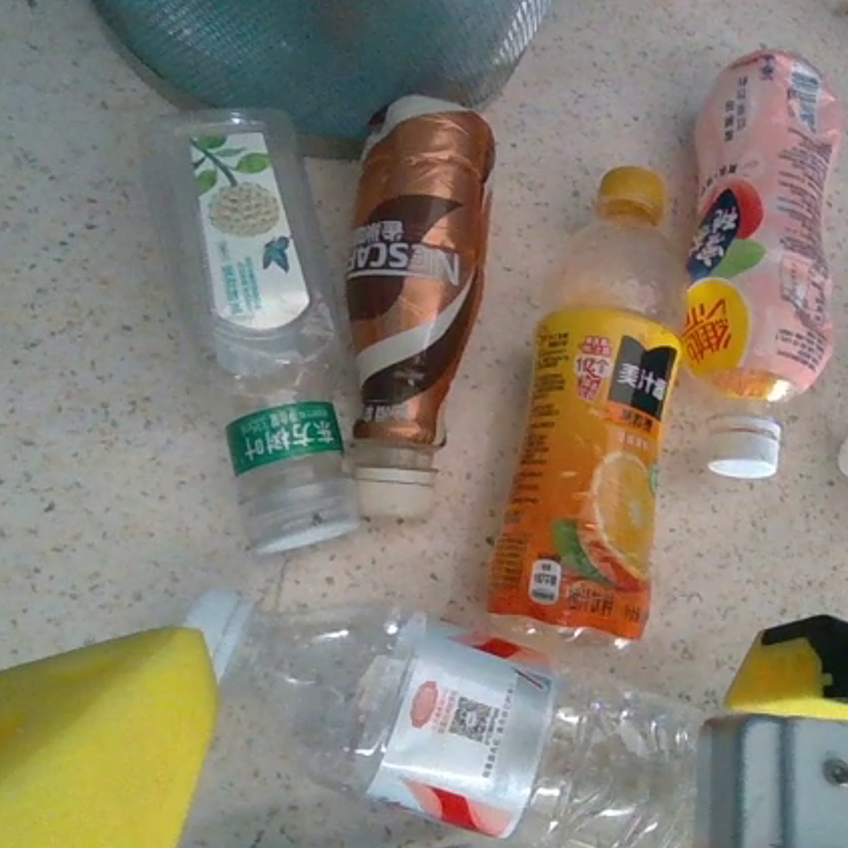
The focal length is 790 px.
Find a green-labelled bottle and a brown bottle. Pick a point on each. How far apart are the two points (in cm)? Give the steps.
Green-labelled bottle: at (256, 336), depth ~ 26.8 cm
Brown bottle: at (410, 298), depth ~ 29.2 cm
Gap across the image ~ 5.2 cm
Depth gap = 29.2 - 26.8 = 2.4 cm
Distance = sqrt(gap across the image**2 + depth gap**2) = sqrt(5.2**2 + 2.4**2) = 5.7 cm
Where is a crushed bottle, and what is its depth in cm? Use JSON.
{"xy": [469, 712], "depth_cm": 24.7}
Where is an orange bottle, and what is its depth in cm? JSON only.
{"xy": [587, 479], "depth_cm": 28.7}
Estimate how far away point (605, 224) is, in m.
0.344
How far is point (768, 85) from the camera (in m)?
0.367
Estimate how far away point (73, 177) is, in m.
0.320
